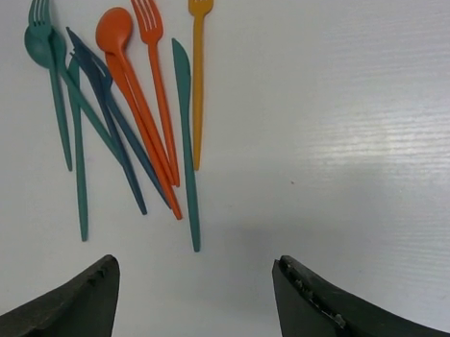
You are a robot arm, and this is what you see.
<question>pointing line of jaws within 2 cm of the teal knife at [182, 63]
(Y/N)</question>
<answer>N</answer>
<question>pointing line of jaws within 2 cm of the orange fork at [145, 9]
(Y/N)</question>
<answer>N</answer>
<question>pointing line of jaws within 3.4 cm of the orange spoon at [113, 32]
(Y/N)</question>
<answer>N</answer>
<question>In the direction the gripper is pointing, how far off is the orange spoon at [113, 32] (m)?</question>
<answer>0.262 m</answer>
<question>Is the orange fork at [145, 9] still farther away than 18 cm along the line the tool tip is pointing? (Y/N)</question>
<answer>Y</answer>
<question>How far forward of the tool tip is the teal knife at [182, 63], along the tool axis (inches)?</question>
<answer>8.9 in</answer>
